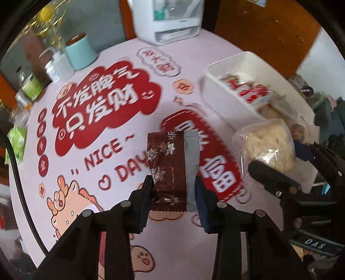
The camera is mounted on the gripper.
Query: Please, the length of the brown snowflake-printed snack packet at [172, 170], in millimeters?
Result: Approx. 77 millimeters.
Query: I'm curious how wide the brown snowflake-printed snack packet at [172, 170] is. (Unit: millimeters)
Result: Approx. 42 millimeters.
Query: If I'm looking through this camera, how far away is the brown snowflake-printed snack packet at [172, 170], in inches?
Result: Approx. 4.5 inches.
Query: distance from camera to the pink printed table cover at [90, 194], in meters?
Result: Approx. 0.215 meters.
